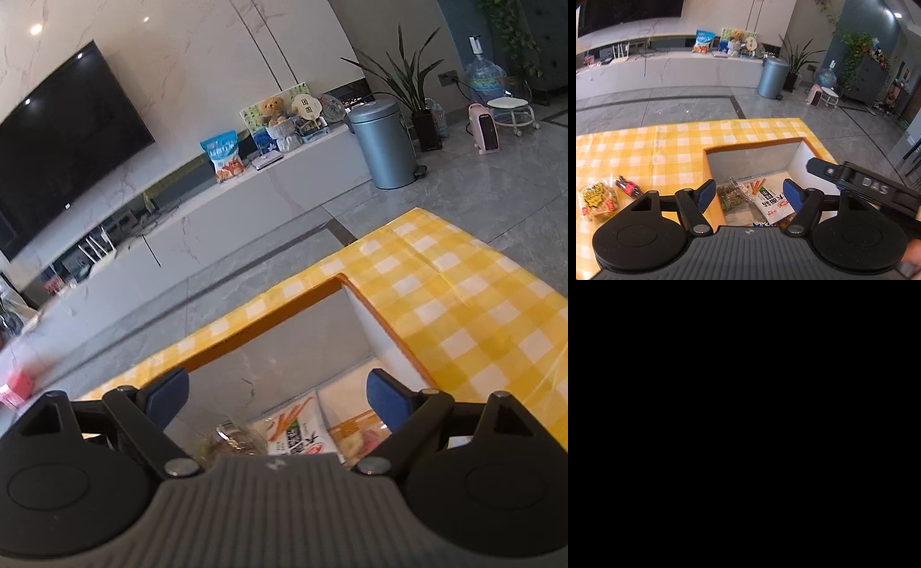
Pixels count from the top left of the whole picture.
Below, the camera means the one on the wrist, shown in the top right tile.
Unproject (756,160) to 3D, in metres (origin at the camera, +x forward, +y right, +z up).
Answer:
(0.322, 0.014, -0.033)

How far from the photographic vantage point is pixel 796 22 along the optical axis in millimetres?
1453

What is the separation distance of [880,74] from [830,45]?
50.80 inches

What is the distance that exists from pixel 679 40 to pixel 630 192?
159.4cm

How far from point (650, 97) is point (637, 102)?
119mm

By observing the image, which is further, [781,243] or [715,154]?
[715,154]

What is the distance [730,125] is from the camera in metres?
0.473

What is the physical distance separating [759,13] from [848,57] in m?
1.504

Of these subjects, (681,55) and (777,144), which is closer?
(777,144)

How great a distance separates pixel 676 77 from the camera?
4.280ft

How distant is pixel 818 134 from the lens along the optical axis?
4.348 feet

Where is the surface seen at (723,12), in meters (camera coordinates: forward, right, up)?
(1.179, -0.259, 1.293)

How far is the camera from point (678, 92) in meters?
1.307

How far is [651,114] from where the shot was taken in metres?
1.026

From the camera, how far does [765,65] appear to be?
1424 mm

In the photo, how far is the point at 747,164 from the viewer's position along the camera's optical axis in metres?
0.319

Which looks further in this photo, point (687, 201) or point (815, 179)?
point (815, 179)
